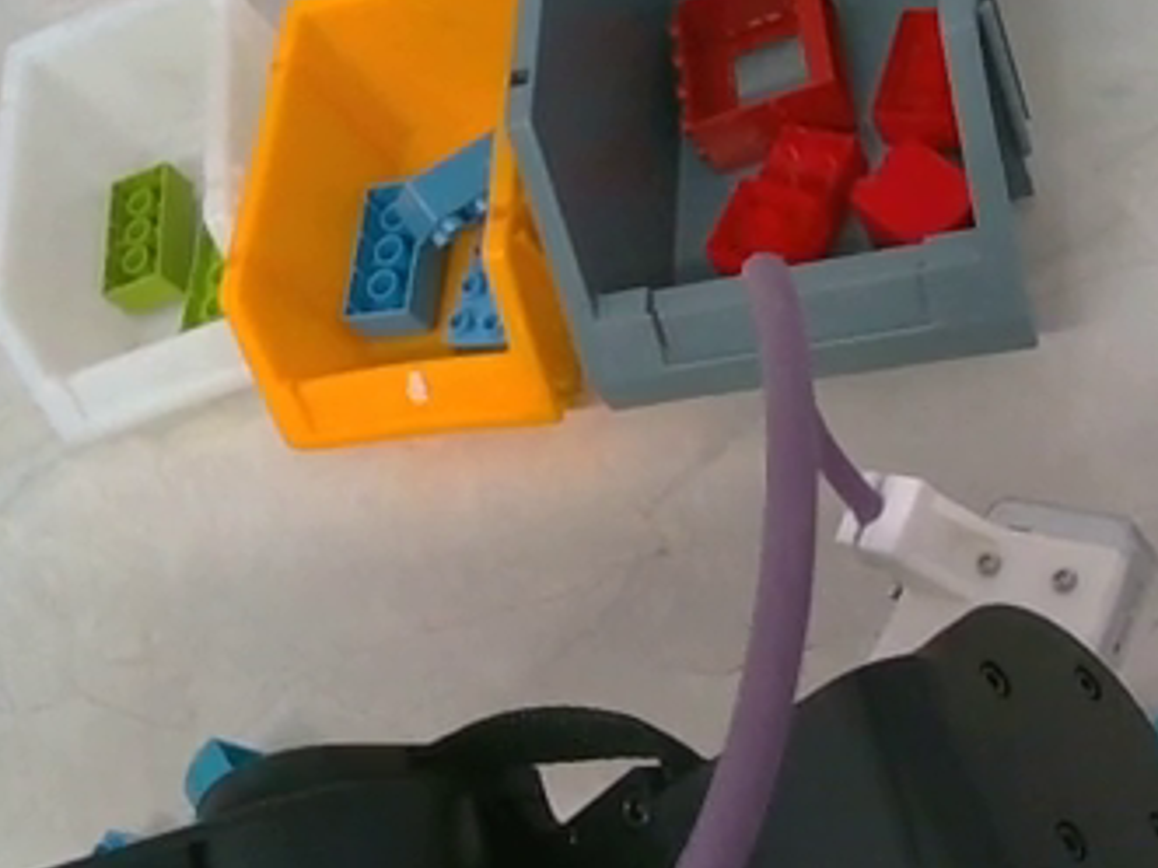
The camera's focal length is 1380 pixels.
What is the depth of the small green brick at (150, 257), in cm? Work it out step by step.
True size ≈ 7.0 cm
Opposite edges: (146, 314), (158, 167)
Size in pixels = √((158 − 146)² + (314 − 167)²) = 147 px
Depth = focal length × true size ÷ size in pixels = 1380 × 7.0 ÷ 147 = 65.7 cm
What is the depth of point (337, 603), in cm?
53.5
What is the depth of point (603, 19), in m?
0.497
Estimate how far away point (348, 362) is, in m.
0.557
